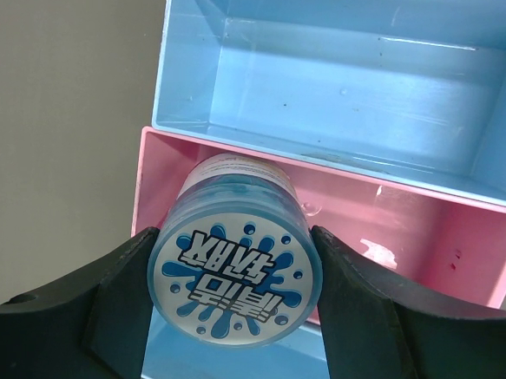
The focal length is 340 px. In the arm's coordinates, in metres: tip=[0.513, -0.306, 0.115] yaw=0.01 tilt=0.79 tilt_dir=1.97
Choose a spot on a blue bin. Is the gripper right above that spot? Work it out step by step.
Blue bin: pixel (371, 79)
Spot straight below the gripper: (234, 235)
Error right in the image ≈ 0.053 m
Error up in the image ≈ 0.075 m
Image right, in the arm's axes = (cos(yaw), sin(yaw)) = (cos(0.01), sin(0.01)) = (1.000, 0.010)
Image up, in the arm's axes = (-sin(yaw), cos(yaw)) = (-0.010, 1.000)
Move = error right × image right + error up × image up = 0.053 × (1.000, 0.010) + 0.075 × (-0.010, 1.000) = (0.052, 0.076) m
New position = tip + move = (0.513, -0.306) + (0.052, 0.076) = (0.565, -0.230) m
Length of the move = √(0.052² + 0.076²) = 0.092 m
Lined up (within 0.02 m)? 0.092 ≥ 0.02, so no
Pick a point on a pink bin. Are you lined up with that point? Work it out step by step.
Pink bin: pixel (441, 239)
Spot straight below the gripper: (234, 235)
Error right in the image ≈ 0.094 m
Error up in the image ≈ -0.014 m
Image right, in the arm's axes = (cos(yaw), sin(yaw)) = (cos(0.01), sin(0.01)) = (1.000, 0.010)
Image up, in the arm's axes = (-sin(yaw), cos(yaw)) = (-0.010, 1.000)
Move = error right × image right + error up × image up = 0.094 × (1.000, 0.010) + (-0.014) × (-0.010, 1.000) = (0.094, -0.013) m
New position = tip + move = (0.513, -0.306) + (0.094, -0.013) = (0.607, -0.319) m
Length of the move = √(0.094² + (-0.013)²) = 0.095 m
Lined up (within 0.02 m)? 0.095 ≥ 0.02, so no
